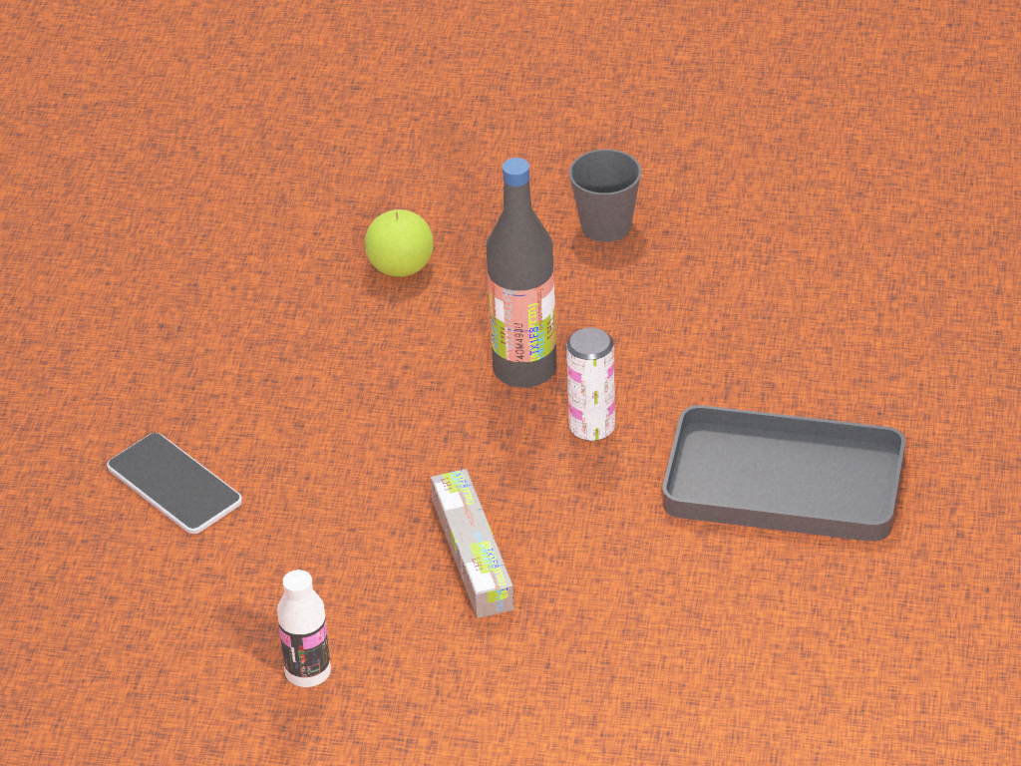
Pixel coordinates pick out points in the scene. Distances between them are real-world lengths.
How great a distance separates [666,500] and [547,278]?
0.293 meters

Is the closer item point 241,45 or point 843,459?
point 843,459

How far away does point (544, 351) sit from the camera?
3.680 metres

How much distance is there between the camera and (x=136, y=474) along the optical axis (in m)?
3.610

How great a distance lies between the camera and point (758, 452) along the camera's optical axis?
11.835 ft

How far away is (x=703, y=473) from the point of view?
3586 millimetres

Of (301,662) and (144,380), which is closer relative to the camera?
(301,662)

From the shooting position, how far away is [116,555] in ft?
11.575

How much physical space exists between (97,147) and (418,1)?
1.652 ft

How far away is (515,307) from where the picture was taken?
362.2 cm

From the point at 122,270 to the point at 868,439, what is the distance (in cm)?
94.9

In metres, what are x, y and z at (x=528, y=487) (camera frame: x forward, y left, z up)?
(3.584, -0.021, -0.118)

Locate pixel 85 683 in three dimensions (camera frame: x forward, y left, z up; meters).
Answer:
(3.388, 0.455, -0.322)

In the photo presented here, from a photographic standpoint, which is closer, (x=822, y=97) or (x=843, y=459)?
(x=843, y=459)

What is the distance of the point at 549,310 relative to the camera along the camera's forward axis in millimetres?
3648

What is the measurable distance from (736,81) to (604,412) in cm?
69.5

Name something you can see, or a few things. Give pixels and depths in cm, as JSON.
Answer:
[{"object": "cup", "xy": [605, 192], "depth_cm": 392.1}, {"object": "bottle", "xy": [520, 286], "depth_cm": 360.0}]

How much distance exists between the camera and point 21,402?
12.199ft
